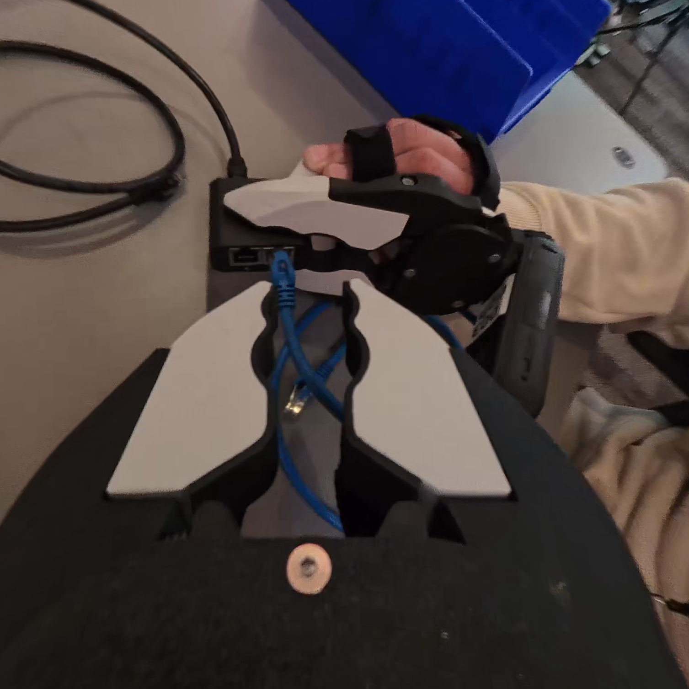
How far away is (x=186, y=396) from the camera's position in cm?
7.8

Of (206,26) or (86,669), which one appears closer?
(86,669)

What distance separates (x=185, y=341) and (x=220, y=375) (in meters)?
0.017

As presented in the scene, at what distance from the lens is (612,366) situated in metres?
1.486

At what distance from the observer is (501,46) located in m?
0.255

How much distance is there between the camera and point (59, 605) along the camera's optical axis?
0.046 meters

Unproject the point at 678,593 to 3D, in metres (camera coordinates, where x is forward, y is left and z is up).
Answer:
(0.301, -0.233, -0.173)

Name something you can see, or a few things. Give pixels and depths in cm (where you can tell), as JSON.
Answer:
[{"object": "coiled black power cable", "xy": [32, 140]}, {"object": "blue ethernet cord", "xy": [285, 291]}, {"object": "small black plastic switch", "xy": [229, 235], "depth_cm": 17.3}]

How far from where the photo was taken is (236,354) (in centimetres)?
9.0

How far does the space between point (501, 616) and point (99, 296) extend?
0.228 m

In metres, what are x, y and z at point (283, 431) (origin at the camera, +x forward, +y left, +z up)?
(0.223, 0.038, -0.050)

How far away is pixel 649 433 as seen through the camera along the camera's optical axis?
0.397m

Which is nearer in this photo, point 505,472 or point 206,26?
point 505,472

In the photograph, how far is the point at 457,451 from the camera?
0.238ft

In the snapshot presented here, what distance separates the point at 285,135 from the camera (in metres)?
0.284

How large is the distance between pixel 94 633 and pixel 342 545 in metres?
0.031

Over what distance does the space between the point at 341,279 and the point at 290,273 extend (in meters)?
0.043
